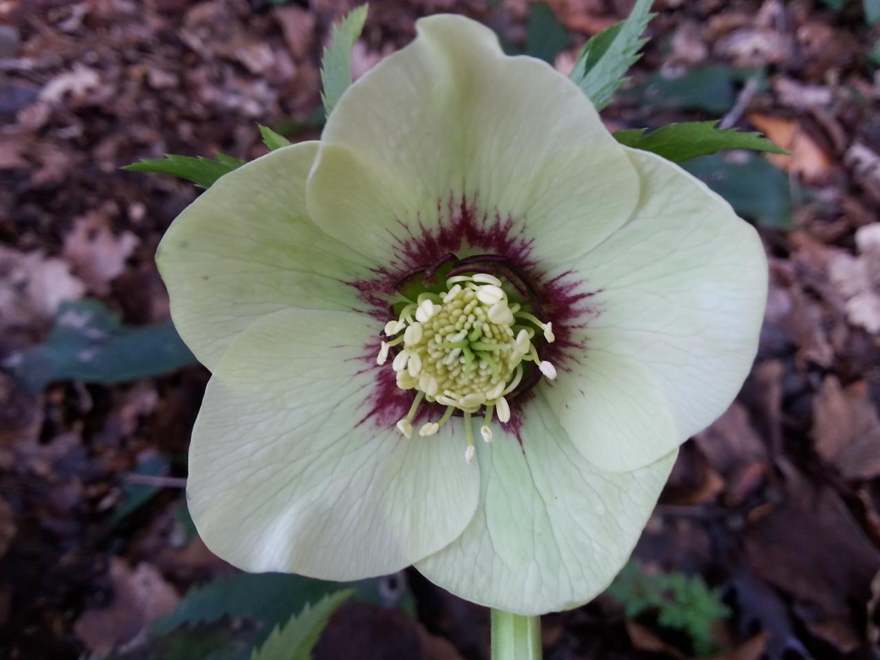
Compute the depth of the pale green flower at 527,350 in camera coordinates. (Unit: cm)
11.1 centimeters
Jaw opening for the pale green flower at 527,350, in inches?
2.8 inches
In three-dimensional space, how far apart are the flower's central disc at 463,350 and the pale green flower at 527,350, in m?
0.008 meters
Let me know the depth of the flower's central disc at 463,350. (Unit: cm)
11.1 centimeters
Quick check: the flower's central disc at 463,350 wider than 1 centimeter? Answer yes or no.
Yes
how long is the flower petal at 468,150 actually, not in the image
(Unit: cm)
3.3 centimeters
